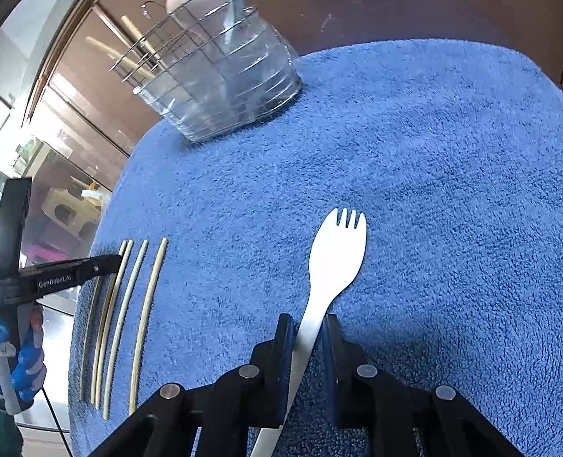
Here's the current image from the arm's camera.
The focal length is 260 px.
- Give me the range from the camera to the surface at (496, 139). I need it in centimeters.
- around 12 centimeters
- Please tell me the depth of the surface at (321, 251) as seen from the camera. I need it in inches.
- around 5 inches
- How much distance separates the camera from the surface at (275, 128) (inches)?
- around 8 inches
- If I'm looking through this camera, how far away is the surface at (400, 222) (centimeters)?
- around 12 centimeters
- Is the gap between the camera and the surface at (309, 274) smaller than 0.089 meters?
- no
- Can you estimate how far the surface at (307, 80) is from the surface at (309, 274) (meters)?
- around 0.20 meters
